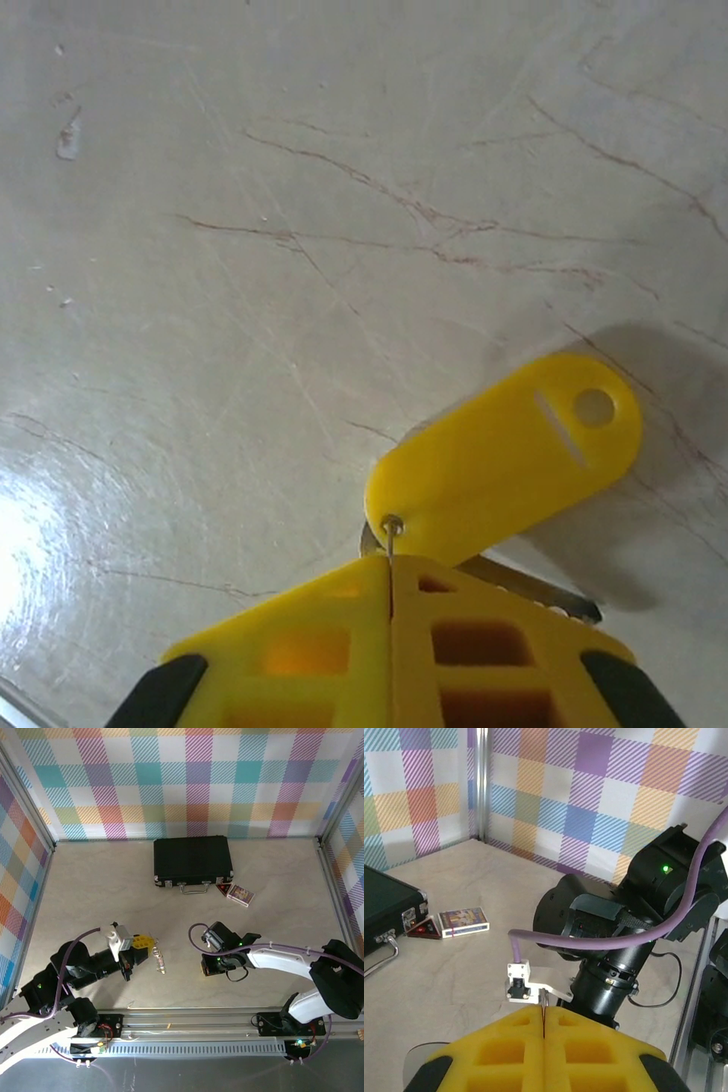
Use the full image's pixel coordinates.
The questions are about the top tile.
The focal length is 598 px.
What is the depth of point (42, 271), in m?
0.135
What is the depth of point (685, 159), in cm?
8.1
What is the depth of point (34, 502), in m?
0.156
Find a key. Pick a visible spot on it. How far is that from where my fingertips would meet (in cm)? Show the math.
Where the fingertips would meet: at (390, 590), depth ≈ 9.3 cm
Key: at (502, 456), depth ≈ 9.4 cm
Forward = object depth − fingertip depth = 9.4 − 9.3 = 0.1 cm
Right of the fingertips ≈ 1.8 cm
Down from the fingertips ≈ -2.1 cm
Straight-line distance = √(forward² + right² + down²) = √(0.1² + 1.8² + (-2.1)²) = 2.8 cm
